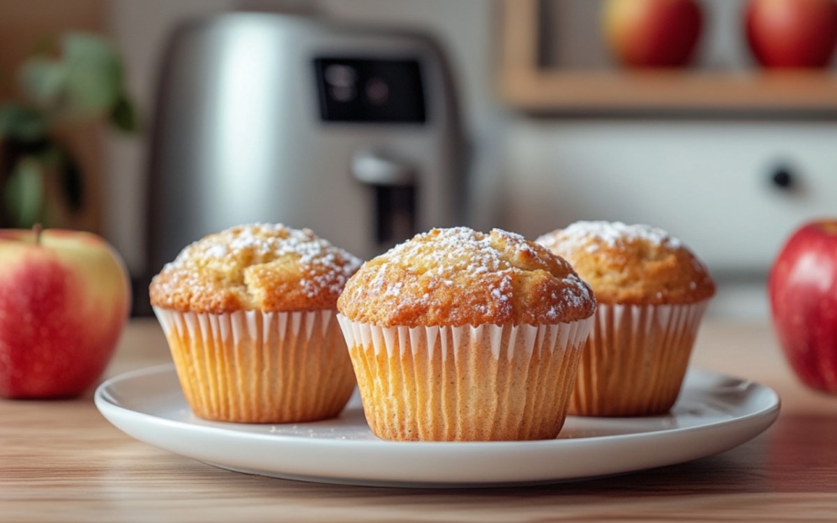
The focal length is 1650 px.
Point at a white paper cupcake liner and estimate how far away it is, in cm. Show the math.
Pixel: (465, 380)
Edges: (357, 380), (573, 380)
Apparent size = 573 - 357 = 216 px
Actual size ~ 6.5 cm
Distance = focal length * actual size / apparent size = 1650 * 6.5 / 216 = 49.7 cm
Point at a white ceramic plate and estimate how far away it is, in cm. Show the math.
Pixel: (442, 465)
Edges: (100, 410), (768, 425)
Apparent size = sqrt((768 - 100)**2 + (425 - 410)**2) = 668 px
Actual size ~ 18.3 cm
Distance = focal length * actual size / apparent size = 1650 * 18.3 / 668 = 45.2 cm
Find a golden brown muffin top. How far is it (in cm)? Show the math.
Pixel: (465, 282)
Edges: (347, 284), (583, 282)
Apparent size = sqrt((583 - 347)**2 + (284 - 282)**2) = 236 px
Actual size ~ 7.0 cm
Distance = focal length * actual size / apparent size = 1650 * 7.0 / 236 = 48.9 cm
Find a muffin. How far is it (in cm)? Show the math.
Pixel: (465, 338)
Edges: (347, 340), (589, 330)
Apparent size = sqrt((589 - 347)**2 + (340 - 330)**2) = 242 px
Actual size ~ 7.2 cm
Distance = focal length * actual size / apparent size = 1650 * 7.2 / 242 = 49.1 cm
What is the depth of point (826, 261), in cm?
64.3
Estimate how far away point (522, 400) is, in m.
0.492
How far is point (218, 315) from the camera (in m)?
0.546
